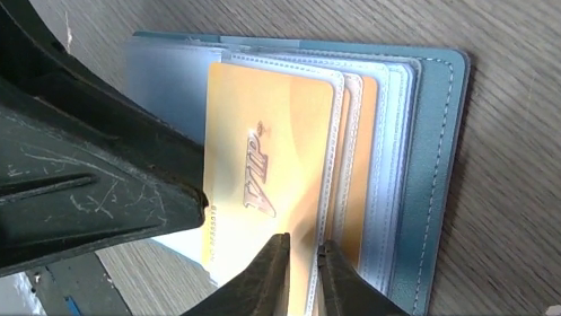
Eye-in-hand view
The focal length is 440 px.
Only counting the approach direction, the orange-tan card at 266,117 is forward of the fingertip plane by 0.04 meters.
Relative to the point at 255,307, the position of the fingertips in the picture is higher.
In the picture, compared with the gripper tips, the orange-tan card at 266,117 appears higher.
